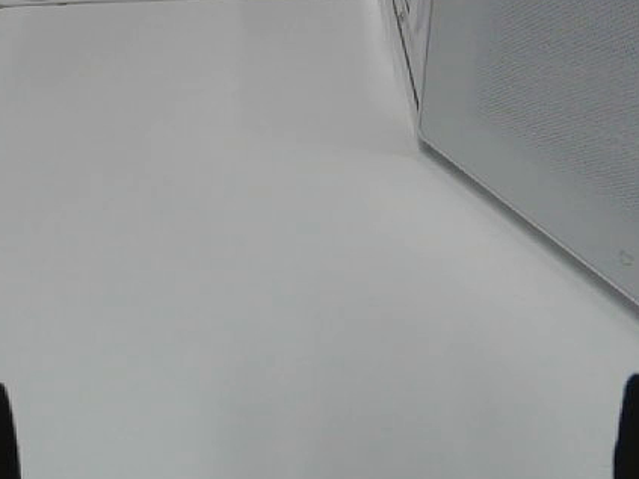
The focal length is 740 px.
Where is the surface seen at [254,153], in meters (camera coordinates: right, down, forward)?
(-0.046, -0.061, 0.528)

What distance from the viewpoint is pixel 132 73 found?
59.5 cm

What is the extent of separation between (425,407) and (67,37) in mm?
443

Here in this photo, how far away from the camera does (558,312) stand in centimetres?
42.9

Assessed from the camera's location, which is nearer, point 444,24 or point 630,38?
point 630,38

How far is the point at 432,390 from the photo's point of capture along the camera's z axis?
397 millimetres

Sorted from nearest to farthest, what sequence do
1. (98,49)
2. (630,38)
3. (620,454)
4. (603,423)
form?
(620,454), (630,38), (603,423), (98,49)

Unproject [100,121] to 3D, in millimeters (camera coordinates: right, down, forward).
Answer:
(-163, -88, 556)

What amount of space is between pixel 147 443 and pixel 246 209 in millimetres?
170

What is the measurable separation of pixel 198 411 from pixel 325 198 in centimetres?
17.0

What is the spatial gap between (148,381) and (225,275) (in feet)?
0.27

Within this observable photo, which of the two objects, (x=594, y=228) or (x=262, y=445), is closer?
(x=262, y=445)

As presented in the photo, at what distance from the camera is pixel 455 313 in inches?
16.95

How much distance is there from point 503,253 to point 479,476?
147 millimetres

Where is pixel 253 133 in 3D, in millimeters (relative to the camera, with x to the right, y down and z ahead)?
(-48, -77, 542)

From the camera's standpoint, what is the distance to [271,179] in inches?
20.08

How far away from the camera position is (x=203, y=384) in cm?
40.4

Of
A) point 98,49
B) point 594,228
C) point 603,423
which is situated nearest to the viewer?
point 603,423

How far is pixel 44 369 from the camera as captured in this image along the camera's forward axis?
0.41 meters

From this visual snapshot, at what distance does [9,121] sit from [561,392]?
1.405ft

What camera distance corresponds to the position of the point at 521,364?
1.334 feet

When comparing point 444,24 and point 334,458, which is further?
point 444,24

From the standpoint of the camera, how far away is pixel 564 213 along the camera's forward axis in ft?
1.45
